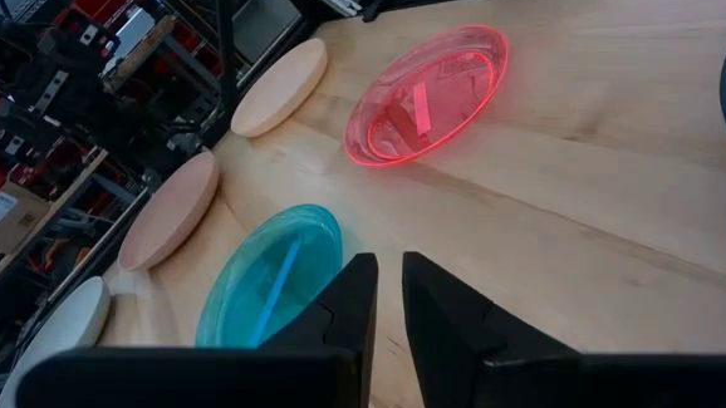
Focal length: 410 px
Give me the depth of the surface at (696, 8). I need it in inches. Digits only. 10.0
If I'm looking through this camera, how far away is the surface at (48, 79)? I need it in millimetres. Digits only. 456
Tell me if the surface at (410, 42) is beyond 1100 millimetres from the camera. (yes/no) No
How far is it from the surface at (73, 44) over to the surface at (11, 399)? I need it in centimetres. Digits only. 48.2
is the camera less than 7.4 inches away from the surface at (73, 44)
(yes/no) No
